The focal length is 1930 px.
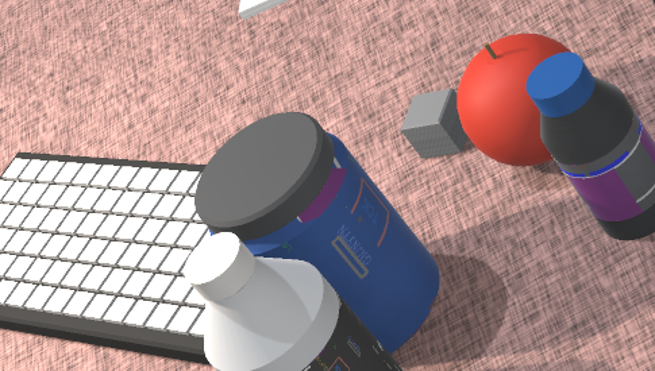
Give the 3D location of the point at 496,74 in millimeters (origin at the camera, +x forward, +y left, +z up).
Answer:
(990, -87, 57)

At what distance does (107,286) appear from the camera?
114.0cm

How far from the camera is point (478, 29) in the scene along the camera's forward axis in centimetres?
114.2

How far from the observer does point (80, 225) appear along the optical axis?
120.4 cm

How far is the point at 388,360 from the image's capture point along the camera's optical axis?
92.7cm

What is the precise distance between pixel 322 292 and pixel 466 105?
0.162 m

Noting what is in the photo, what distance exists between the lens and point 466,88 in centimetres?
100.3

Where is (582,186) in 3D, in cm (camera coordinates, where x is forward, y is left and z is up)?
(93.1, -12.3, -0.1)

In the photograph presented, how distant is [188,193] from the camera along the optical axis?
1.164m

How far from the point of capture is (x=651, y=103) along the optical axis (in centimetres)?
101.1

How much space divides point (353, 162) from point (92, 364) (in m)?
0.254

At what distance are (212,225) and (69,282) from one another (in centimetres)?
24.8

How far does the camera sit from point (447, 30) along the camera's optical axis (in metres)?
1.159
